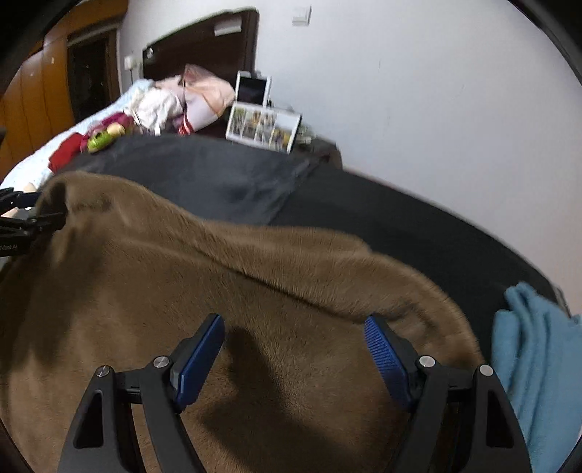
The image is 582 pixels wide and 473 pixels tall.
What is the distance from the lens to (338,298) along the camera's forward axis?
0.141 meters

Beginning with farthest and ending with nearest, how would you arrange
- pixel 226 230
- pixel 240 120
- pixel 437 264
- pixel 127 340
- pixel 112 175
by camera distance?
pixel 240 120
pixel 112 175
pixel 437 264
pixel 226 230
pixel 127 340

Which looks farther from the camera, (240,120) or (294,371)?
(240,120)

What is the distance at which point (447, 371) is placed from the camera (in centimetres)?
6.1

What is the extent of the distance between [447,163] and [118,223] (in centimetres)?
81.5

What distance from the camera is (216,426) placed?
0.304 feet

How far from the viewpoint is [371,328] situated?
10.8 cm

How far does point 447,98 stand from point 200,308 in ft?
2.548

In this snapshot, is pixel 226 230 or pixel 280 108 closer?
pixel 226 230

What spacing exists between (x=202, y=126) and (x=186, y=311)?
92.0 cm

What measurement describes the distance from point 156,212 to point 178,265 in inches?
2.03

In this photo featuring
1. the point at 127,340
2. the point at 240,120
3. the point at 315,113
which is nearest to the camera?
the point at 127,340

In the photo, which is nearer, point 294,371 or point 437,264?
point 294,371

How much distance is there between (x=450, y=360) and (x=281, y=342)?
11.5 centimetres

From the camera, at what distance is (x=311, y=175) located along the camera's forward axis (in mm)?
278

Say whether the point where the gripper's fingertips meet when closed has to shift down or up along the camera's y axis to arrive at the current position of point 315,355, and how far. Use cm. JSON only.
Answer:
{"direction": "down", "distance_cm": 2.5}

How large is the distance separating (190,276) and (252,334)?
0.059m

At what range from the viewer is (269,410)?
10.4cm

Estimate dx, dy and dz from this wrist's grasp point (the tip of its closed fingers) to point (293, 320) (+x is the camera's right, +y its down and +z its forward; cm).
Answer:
(-0.2, 0.5, 0.9)

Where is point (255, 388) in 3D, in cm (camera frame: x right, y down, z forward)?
(-2.3, 7.7, 11.2)

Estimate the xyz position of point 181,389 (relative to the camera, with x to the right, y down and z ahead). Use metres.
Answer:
(-0.040, 0.047, 0.061)

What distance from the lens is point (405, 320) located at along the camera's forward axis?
136mm

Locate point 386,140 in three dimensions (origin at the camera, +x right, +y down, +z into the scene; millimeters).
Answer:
(316, -398, 657)

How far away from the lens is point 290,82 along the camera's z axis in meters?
0.715

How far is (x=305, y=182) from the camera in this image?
0.266 meters

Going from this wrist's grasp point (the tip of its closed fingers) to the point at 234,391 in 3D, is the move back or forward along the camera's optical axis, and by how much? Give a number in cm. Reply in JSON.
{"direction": "back", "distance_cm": 2.1}

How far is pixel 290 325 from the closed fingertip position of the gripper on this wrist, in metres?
0.011
